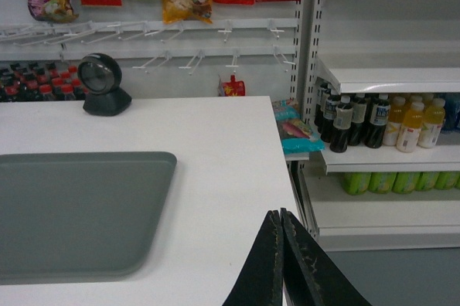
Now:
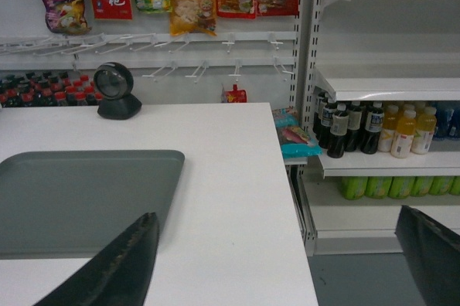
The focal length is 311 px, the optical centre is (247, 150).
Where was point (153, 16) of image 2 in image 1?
[144, 2]
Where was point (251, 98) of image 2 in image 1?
[250, 89]
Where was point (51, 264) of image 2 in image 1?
[20, 291]
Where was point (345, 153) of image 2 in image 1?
[348, 147]
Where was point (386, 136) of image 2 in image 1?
[392, 129]
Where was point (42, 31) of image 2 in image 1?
[25, 18]
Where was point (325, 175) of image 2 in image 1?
[327, 170]
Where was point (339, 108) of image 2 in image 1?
[342, 100]
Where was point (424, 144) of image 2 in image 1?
[432, 137]
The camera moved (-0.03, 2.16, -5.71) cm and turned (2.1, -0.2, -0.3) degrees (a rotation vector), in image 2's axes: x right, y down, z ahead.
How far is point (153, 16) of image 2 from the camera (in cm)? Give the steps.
Same point in image 1: (144, 2)
Lens distortion: small
With the camera's turn undone = (144, 2) rotated by (-2.1, 0.2, 0.3) degrees = (148, 15)
Disparity in x = 148 − 153 = -5 px, too small to triangulate
Estimated depth ≈ 115.3 cm
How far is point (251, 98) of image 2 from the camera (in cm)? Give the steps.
Same point in image 1: (250, 89)
Lens distortion: small
With the camera's turn undone = (250, 89) rotated by (-2.1, 0.2, 0.3) degrees = (251, 101)
Disparity in y = 101 − 98 = 3 px, too small to triangulate
Estimated depth ≈ 133.4 cm
